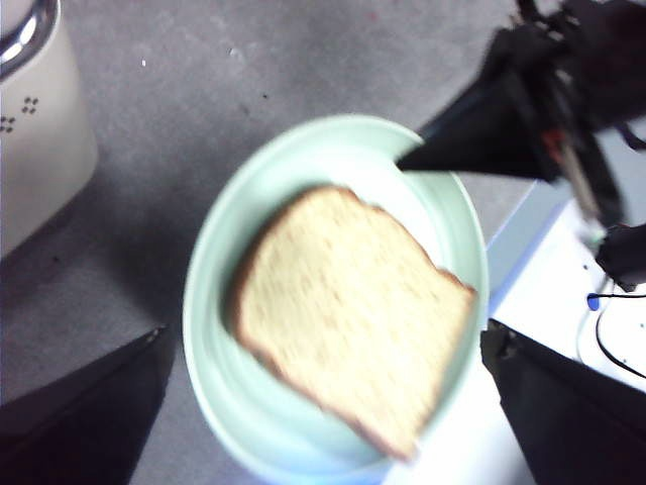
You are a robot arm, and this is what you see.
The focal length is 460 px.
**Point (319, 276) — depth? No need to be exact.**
22 cm from the camera.

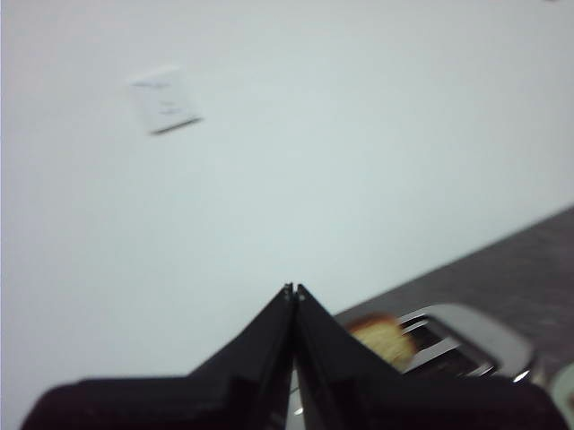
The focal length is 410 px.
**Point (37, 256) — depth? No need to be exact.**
72 cm from the camera.

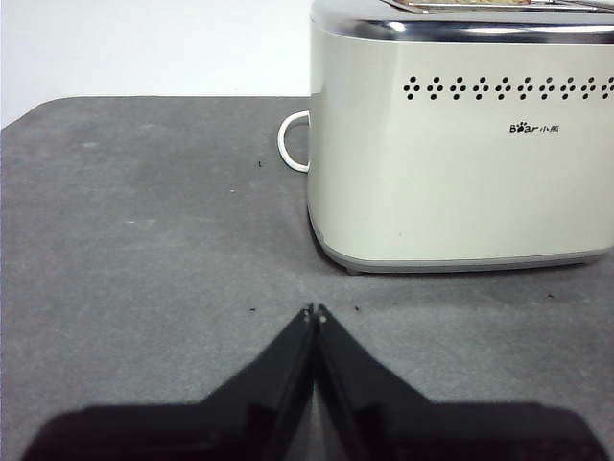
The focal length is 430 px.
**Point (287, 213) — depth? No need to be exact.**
42 cm from the camera.

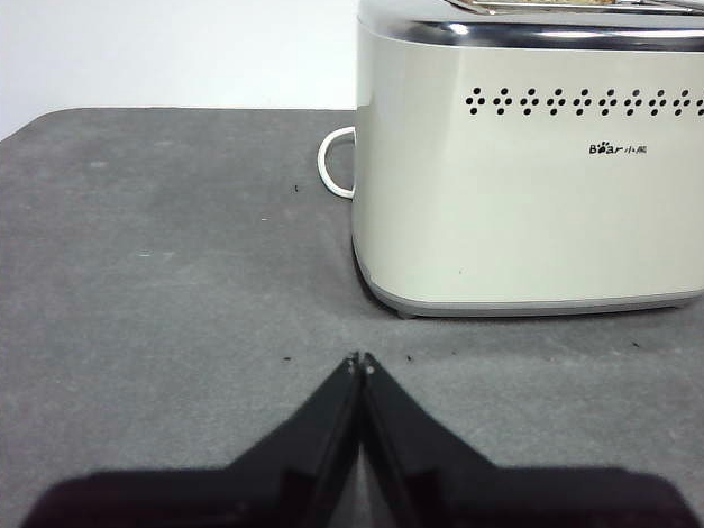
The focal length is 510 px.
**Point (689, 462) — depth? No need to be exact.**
25 cm from the camera.

